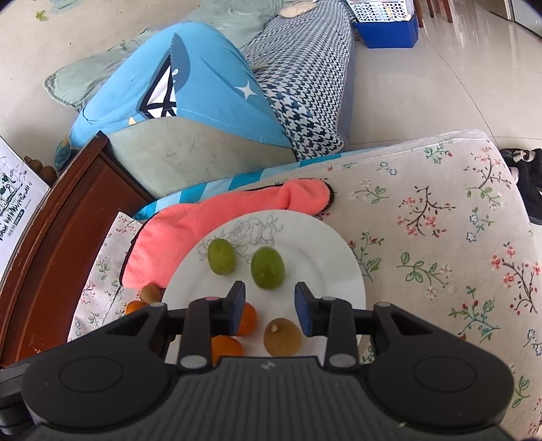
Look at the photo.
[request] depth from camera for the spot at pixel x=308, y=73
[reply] around 0.481 m
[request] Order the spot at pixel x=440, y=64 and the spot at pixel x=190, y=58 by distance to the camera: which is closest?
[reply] the spot at pixel x=190, y=58
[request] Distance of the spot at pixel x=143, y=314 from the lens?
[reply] around 0.079 m
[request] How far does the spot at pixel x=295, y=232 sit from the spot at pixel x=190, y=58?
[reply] around 0.228 m
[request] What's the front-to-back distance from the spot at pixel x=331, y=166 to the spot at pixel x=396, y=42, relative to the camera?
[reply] around 0.776 m
